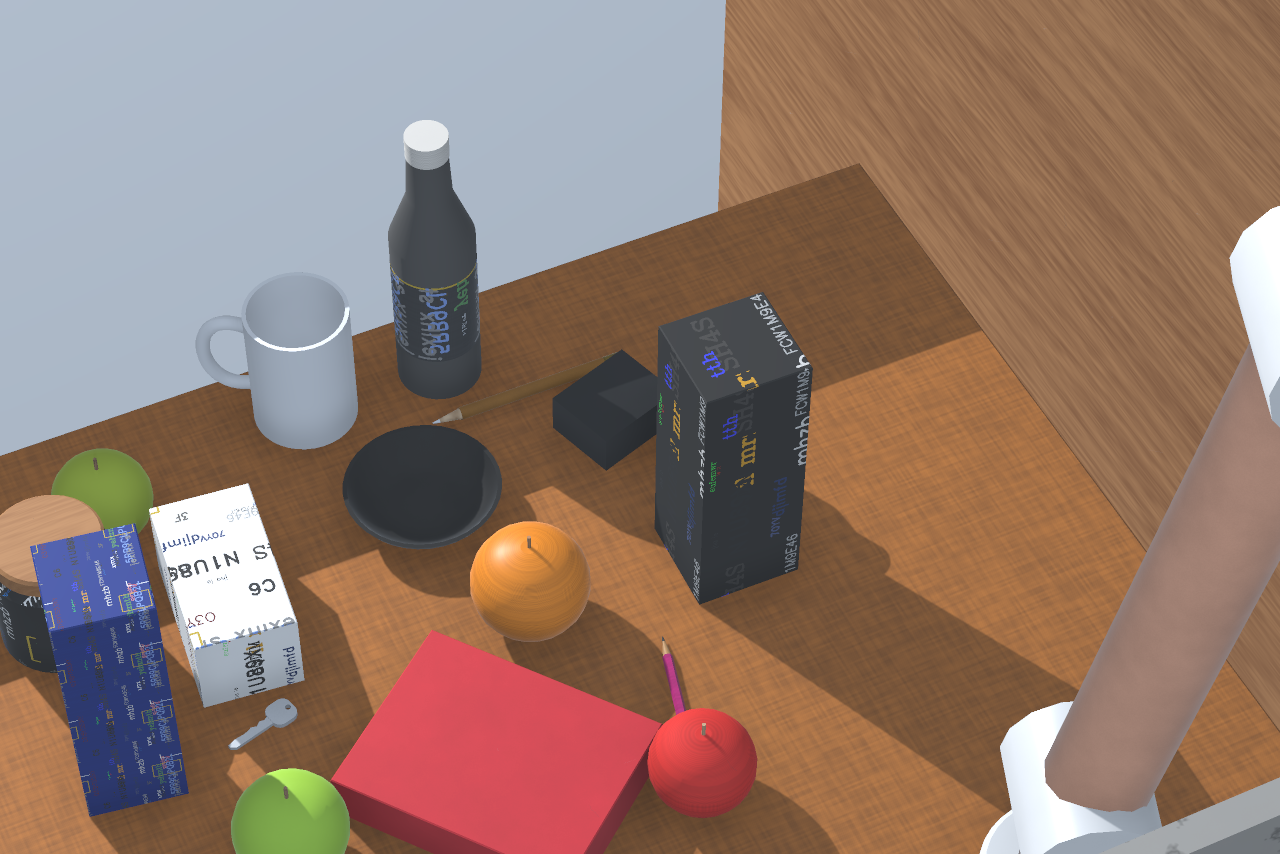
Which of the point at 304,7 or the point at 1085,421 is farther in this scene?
the point at 1085,421

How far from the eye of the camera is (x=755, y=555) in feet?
7.021

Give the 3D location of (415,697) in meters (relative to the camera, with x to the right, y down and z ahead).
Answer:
(-0.145, 0.174, 2.059)

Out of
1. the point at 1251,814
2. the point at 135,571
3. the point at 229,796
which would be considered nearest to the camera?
the point at 1251,814

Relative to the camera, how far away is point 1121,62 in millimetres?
3815

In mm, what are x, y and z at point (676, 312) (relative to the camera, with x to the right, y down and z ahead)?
(27, -83, 2328)

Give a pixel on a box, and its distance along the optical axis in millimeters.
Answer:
[227,595], 2075 millimeters

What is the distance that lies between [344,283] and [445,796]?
0.733 m

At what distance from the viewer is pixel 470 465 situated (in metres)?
2.216

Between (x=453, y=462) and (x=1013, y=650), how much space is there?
0.408 m

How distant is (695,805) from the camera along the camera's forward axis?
2007 millimetres

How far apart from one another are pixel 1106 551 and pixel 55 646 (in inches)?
28.59

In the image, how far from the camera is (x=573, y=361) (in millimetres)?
2296

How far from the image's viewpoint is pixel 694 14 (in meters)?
2.601

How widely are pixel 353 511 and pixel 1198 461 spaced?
69.0 cm

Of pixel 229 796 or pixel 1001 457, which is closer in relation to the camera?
pixel 229 796

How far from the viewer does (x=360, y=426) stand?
7.398 feet

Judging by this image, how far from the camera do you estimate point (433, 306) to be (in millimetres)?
2198

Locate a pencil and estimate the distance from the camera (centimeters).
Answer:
(672,679), 210.6 centimeters
